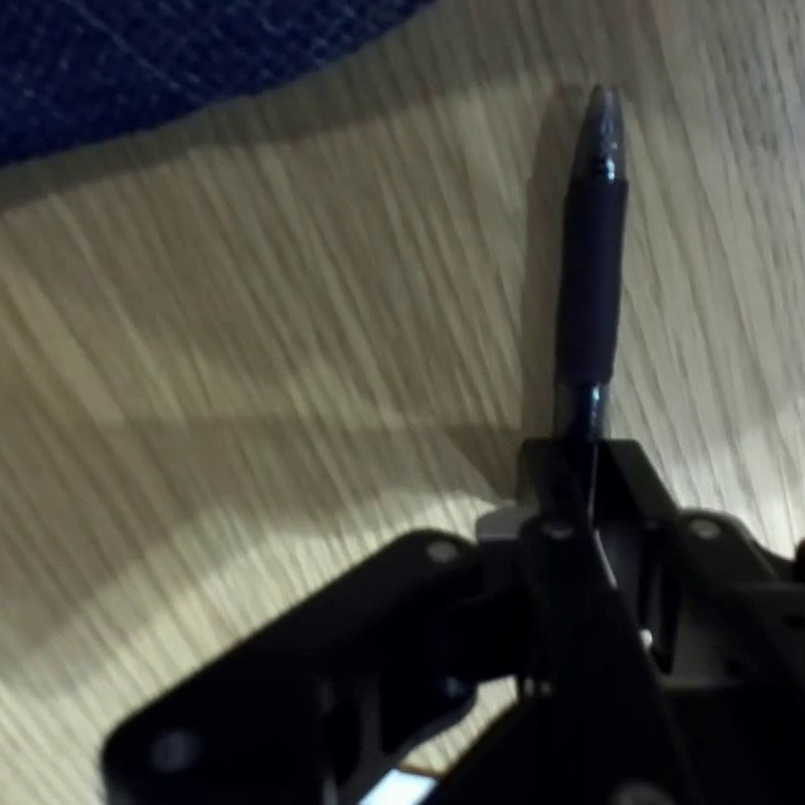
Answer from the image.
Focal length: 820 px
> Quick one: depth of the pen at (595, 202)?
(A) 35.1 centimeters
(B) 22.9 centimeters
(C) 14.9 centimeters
(C)
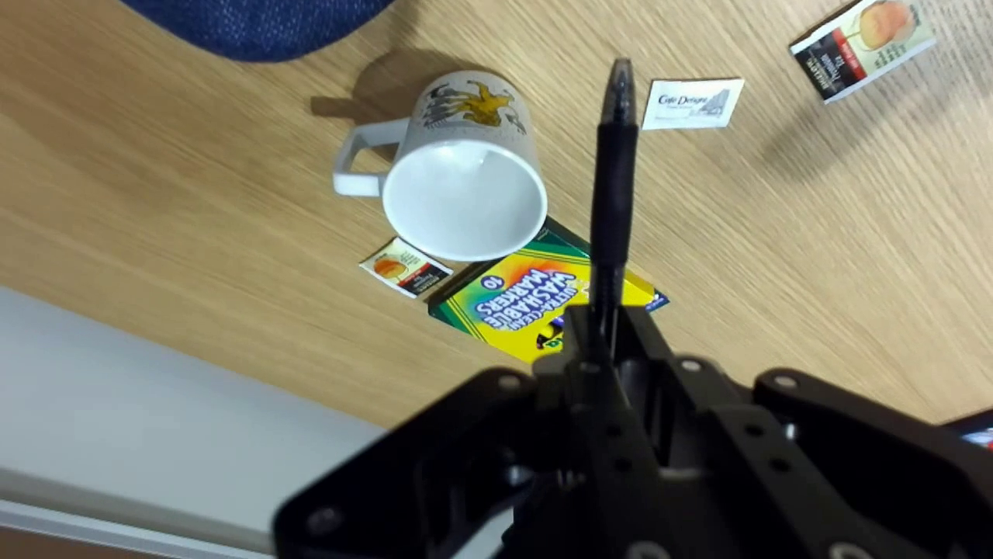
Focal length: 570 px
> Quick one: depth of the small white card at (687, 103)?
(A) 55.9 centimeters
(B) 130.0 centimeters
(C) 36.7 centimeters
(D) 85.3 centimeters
(C)
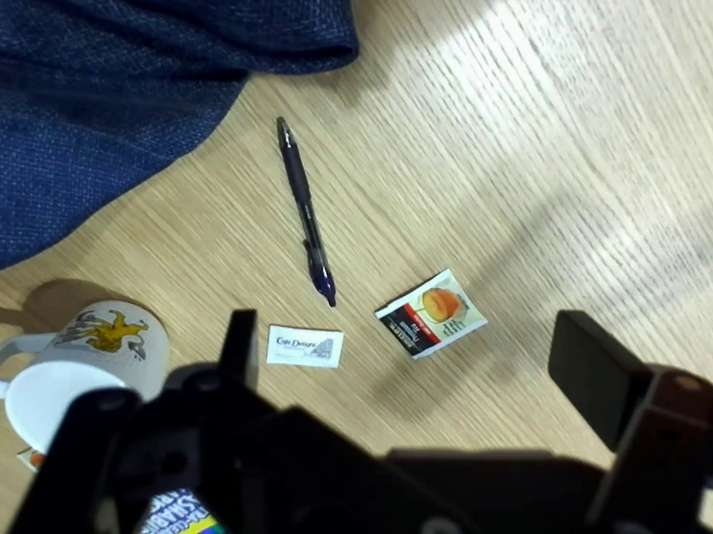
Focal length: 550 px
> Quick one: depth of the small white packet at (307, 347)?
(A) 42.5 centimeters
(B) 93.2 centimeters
(A)
